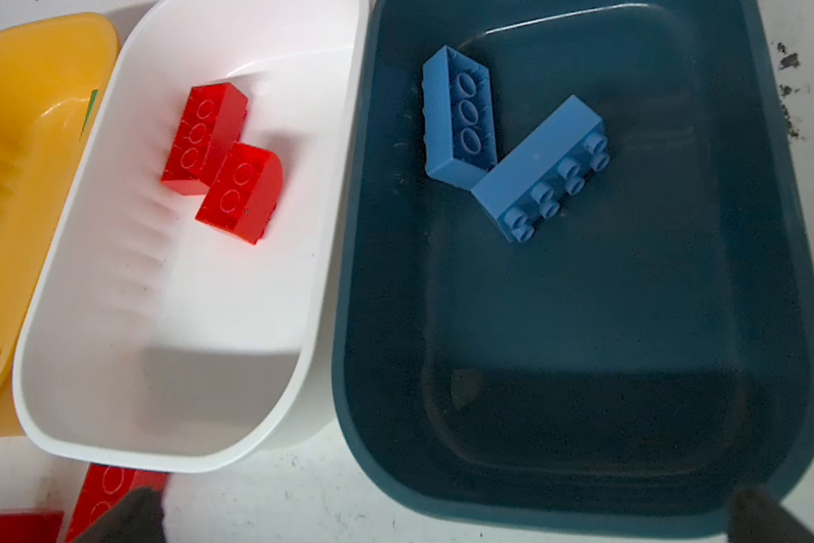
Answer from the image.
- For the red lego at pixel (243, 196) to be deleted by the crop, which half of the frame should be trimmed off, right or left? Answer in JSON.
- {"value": "left"}
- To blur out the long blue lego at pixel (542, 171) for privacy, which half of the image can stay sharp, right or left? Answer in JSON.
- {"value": "left"}
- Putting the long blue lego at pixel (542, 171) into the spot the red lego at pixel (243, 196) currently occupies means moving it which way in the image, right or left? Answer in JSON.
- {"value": "left"}
